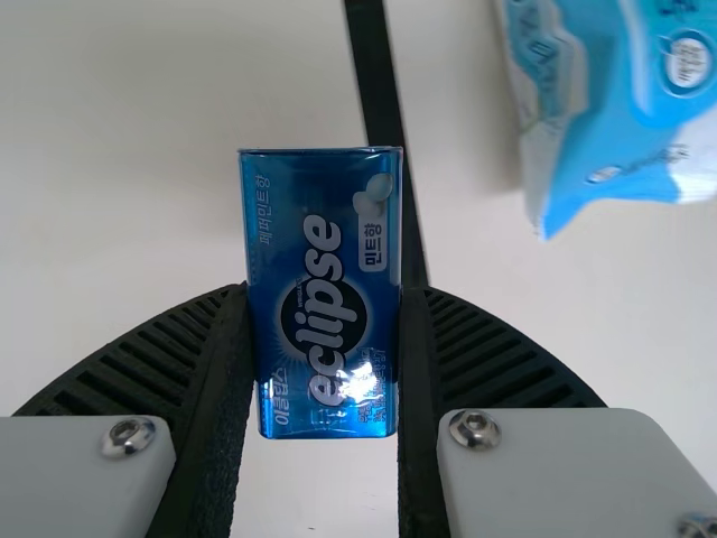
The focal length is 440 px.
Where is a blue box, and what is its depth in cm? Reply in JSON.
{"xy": [322, 207], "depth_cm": 10.0}
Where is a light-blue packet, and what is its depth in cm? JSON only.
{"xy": [613, 84], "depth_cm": 14.0}
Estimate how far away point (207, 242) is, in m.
0.21
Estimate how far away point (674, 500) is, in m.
0.05
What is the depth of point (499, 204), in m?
0.21
